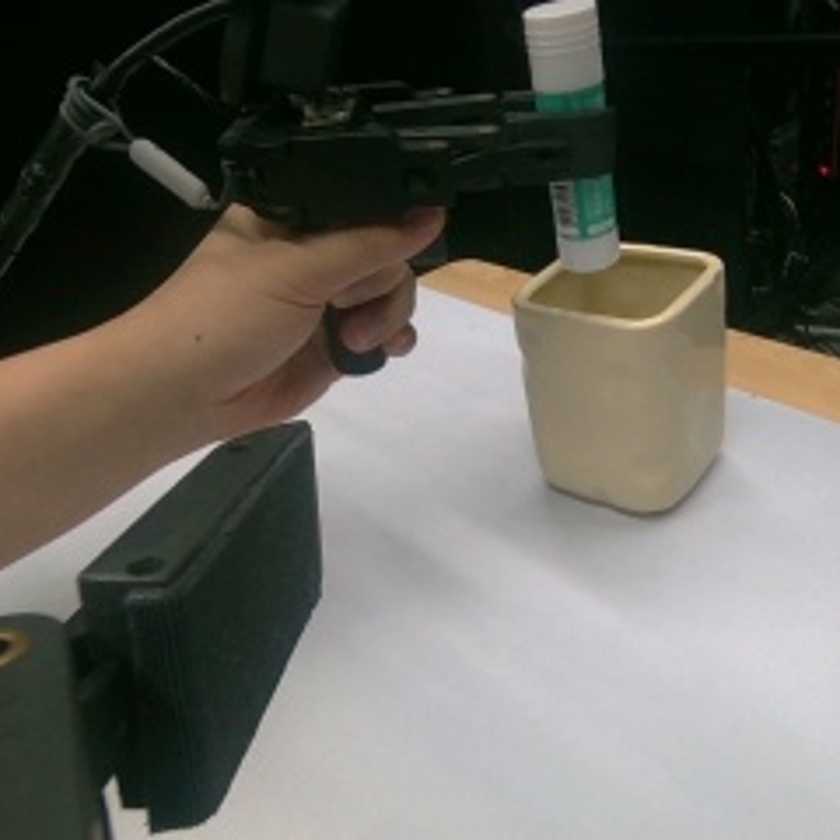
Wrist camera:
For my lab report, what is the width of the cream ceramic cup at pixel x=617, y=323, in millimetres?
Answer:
To grasp the cream ceramic cup at pixel x=617, y=323, the gripper must open about 93 millimetres.
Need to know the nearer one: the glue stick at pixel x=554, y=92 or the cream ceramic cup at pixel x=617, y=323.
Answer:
Looking at the glue stick at pixel x=554, y=92 and the cream ceramic cup at pixel x=617, y=323, the camera sits closer to the glue stick.
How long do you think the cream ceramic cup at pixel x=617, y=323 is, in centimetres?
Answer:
Taking its longest dimension, the cream ceramic cup at pixel x=617, y=323 measures about 13.1 centimetres.
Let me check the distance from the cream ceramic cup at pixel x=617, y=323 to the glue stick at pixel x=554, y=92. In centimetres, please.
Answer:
The actual distance between the cream ceramic cup at pixel x=617, y=323 and the glue stick at pixel x=554, y=92 is close to 9.3 centimetres.
